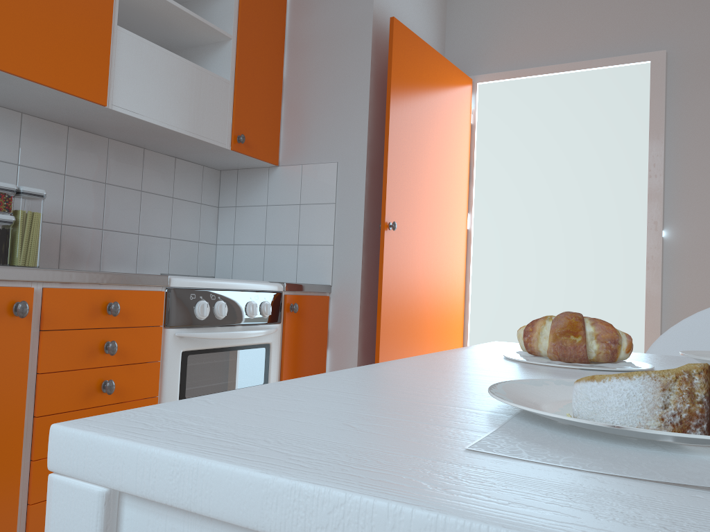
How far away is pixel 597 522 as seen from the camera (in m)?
0.20

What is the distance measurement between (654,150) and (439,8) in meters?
1.38

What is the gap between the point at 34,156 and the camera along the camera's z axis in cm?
219

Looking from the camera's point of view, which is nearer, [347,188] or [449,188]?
[347,188]

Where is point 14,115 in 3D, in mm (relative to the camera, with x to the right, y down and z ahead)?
(-1115, -498, 2125)

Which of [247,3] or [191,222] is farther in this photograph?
[191,222]

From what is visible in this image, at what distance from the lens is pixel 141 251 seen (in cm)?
263

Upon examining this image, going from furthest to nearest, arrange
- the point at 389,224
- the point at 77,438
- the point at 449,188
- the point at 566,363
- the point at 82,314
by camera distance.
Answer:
the point at 449,188 > the point at 389,224 > the point at 82,314 > the point at 566,363 > the point at 77,438

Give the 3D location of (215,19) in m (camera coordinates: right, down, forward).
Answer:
(-0.52, -1.04, 2.65)

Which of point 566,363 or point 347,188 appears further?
point 347,188

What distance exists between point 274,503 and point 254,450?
4 centimetres

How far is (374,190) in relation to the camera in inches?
108

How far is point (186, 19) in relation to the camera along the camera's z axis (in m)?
2.43

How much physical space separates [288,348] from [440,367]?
1.85m

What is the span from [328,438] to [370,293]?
2430 millimetres

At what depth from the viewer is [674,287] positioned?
9.39 ft

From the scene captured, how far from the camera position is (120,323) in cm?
170

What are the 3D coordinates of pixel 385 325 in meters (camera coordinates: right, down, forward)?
(0.21, 0.28, 2.60)

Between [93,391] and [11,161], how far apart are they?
973mm

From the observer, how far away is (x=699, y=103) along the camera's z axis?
2863 millimetres

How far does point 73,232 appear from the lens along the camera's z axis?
7.67 feet

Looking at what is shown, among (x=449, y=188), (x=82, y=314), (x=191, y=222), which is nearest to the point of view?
(x=82, y=314)

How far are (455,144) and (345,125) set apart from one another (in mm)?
723
